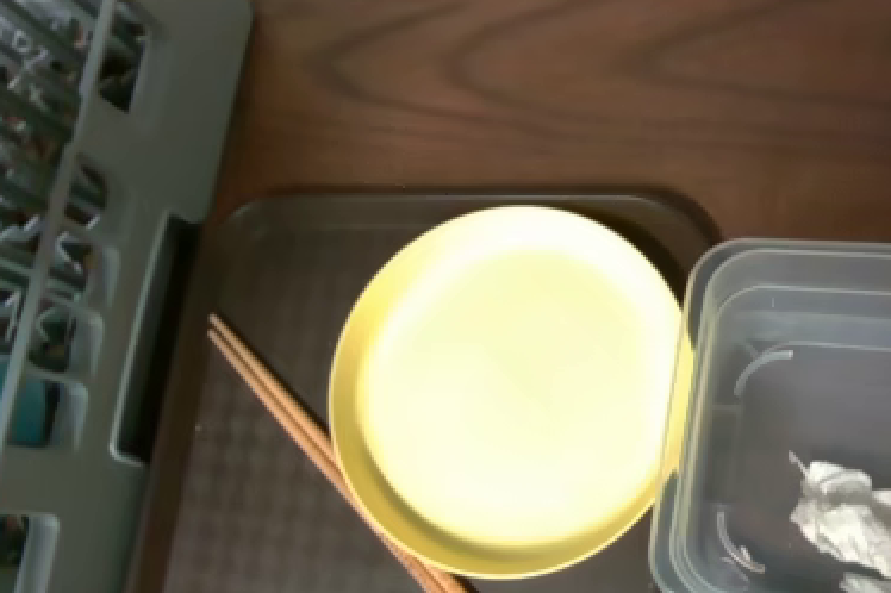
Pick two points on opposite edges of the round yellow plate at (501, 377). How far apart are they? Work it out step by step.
Physical span ≈ 18.8 cm
Edge pixels: (471, 575), (529, 208)
Apparent span = √((529 − 471)² + (575 − 208)²) = 372 px
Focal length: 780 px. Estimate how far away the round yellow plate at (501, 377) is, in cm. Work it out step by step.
Depth = focal length × physical span ÷ apparent span = 780 × 18.8 ÷ 372 = 39.4 cm
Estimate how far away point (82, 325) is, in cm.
41.5
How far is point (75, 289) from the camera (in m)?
0.41
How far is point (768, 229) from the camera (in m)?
0.37
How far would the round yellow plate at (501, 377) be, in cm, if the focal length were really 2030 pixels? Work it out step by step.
Depth = focal length × physical span ÷ apparent span = 2030 × 18.8 ÷ 372 = 102.6 cm
